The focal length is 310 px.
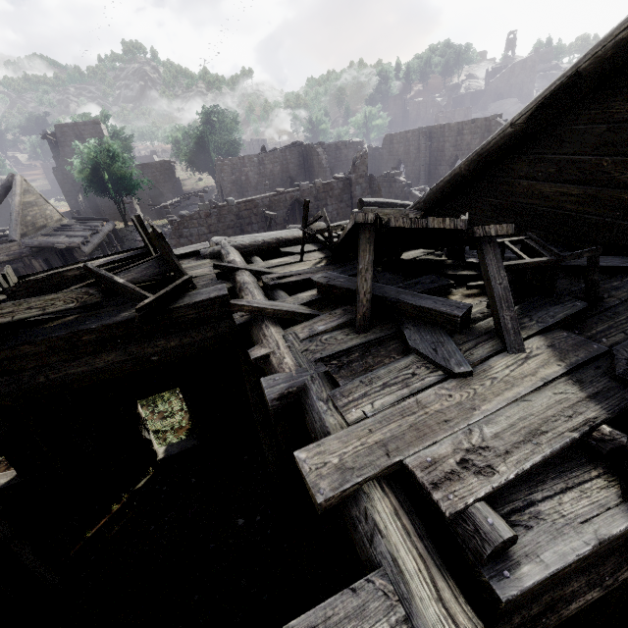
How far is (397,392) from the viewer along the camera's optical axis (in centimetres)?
241

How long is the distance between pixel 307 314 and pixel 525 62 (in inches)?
4396

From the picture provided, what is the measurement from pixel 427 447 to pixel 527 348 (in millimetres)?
1331

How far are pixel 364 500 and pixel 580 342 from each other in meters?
2.20

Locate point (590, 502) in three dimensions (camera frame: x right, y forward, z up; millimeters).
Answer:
(1508, 1714, -1031)

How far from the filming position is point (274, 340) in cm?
324

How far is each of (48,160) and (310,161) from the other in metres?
80.3

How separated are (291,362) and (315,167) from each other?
37.2 meters

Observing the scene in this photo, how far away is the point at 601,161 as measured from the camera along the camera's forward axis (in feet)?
13.1

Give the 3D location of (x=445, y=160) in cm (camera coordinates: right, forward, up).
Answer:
(1313, 3125, 1528)

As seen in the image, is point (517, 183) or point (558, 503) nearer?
point (558, 503)

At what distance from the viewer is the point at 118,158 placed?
27.5m

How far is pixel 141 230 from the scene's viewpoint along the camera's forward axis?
5613 millimetres

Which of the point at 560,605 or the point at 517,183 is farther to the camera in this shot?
the point at 517,183

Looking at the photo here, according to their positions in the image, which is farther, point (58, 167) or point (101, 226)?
point (58, 167)

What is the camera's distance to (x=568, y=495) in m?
1.76

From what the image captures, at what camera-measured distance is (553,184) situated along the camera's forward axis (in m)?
4.58

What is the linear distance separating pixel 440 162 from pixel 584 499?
3627 cm

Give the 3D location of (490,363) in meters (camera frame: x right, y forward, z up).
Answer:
(1.40, 2.50, -0.40)

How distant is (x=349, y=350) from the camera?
301cm

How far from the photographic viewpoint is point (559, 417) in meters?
2.03

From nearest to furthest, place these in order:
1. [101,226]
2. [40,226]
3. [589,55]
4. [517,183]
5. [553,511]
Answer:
[553,511]
[589,55]
[517,183]
[40,226]
[101,226]

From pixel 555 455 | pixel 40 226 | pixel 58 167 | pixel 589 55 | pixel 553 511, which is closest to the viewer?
pixel 553 511
